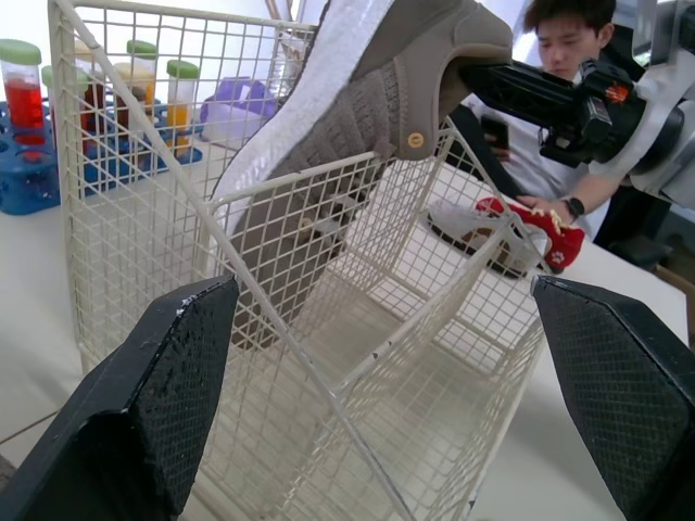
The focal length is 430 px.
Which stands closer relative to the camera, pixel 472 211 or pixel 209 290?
pixel 209 290

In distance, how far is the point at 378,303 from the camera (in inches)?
16.98

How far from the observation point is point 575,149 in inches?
10.46

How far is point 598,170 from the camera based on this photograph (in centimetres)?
27.8

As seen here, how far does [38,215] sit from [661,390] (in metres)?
0.481

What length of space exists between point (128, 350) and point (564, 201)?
1.018 meters

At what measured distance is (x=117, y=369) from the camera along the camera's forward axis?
0.198 feet

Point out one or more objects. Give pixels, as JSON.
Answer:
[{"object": "purple pack", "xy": [234, 102]}]

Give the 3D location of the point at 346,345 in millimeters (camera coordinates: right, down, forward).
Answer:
(-5, 75, 376)

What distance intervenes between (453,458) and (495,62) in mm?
269

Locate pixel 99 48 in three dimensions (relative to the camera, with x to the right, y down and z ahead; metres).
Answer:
(-0.093, -0.077, 0.154)

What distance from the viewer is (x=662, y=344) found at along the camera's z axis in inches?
2.55

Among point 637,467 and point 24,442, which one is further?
point 24,442

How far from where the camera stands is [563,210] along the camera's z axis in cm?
91.8

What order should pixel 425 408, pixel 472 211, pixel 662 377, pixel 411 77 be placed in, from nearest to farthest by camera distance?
pixel 662 377 < pixel 411 77 < pixel 425 408 < pixel 472 211

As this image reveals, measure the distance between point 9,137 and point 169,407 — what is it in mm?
467

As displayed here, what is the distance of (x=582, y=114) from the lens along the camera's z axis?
241 mm

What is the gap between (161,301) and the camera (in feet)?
0.247
